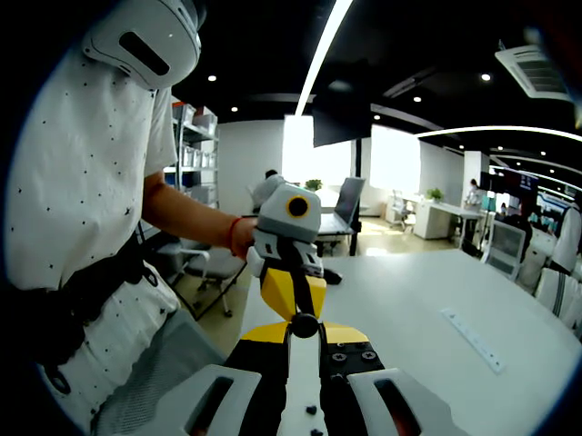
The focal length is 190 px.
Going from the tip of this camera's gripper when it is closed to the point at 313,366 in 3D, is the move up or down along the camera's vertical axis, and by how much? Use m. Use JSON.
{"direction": "down", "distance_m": 0.208}

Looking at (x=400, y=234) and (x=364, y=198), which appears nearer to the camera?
(x=400, y=234)

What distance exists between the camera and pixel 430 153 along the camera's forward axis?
435.9 centimetres

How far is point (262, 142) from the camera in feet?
12.96

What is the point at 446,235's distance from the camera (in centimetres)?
336.9

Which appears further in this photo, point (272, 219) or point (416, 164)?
point (416, 164)

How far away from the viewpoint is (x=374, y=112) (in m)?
3.67

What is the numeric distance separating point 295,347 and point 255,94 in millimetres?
3918

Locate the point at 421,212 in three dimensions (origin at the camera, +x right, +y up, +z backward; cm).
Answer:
(252.1, 41.6, -343.7)

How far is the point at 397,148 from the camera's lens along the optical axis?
4310mm

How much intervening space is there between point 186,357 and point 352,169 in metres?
4.57

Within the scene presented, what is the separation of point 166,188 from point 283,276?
1.039 feet

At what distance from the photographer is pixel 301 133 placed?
13.020 ft

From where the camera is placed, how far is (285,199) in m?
0.23

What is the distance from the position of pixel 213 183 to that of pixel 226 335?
2574 mm

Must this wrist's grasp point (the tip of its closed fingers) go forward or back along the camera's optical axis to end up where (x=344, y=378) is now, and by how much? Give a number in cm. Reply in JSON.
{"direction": "back", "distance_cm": 7.0}

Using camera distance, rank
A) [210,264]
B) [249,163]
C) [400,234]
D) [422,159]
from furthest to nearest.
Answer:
[422,159]
[249,163]
[400,234]
[210,264]

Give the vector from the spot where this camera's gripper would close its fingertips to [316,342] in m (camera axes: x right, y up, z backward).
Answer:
(0.032, -0.188, -0.257)

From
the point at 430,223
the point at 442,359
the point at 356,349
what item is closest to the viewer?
the point at 356,349

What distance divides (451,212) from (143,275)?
3899 millimetres

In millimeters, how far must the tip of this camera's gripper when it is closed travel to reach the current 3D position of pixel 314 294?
32

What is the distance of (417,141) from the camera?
4.24 metres

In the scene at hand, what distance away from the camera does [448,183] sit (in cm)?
454.2

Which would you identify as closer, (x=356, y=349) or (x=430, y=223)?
(x=356, y=349)

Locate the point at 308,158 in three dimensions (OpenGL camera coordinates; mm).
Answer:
(193, 1657, -4122)

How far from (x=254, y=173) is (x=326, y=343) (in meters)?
4.37

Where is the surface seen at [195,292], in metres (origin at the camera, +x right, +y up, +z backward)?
(-0.998, -0.579, -1.576)
